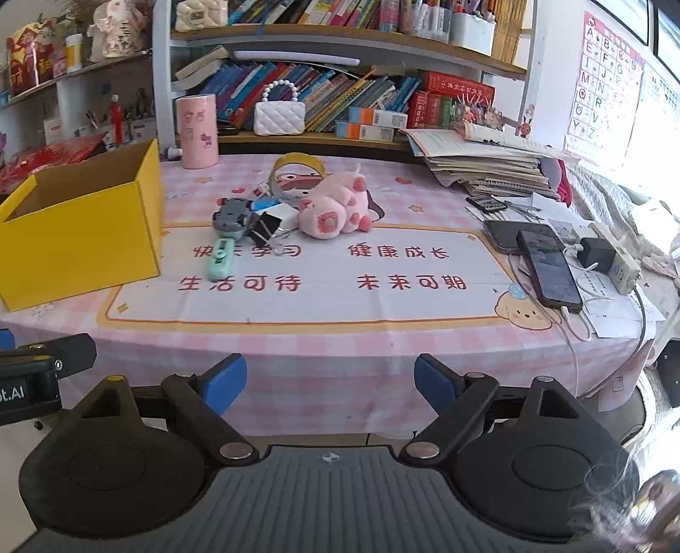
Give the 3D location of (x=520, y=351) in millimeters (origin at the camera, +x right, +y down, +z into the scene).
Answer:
(206, 74, 291)

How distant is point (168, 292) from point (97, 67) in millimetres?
841

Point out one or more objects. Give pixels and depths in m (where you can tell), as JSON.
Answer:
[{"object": "white printed mat", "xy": [298, 298], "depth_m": 0.328}, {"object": "alphabet poster", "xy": [604, 81]}, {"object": "pink cylinder", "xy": [196, 132], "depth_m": 0.579}, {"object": "white quilted bag", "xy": [279, 117], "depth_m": 0.695}]

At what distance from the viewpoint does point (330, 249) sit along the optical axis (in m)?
0.404

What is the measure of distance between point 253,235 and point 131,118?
2.688 feet

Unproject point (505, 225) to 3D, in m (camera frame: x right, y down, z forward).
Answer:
(0.299, -0.097, 0.475)

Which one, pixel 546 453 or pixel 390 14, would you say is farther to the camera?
pixel 390 14

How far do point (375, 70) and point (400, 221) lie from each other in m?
0.520

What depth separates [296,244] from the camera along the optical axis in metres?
0.408

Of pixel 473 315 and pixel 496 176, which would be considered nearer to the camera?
pixel 473 315

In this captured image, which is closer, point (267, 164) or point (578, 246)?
point (578, 246)

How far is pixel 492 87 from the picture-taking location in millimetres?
710

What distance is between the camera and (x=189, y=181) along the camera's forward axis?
1.866 feet

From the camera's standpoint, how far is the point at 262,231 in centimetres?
38.3

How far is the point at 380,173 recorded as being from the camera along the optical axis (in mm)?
658

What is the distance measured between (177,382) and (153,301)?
26.1cm

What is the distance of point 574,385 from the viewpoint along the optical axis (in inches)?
12.63

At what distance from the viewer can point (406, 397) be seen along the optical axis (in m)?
0.308
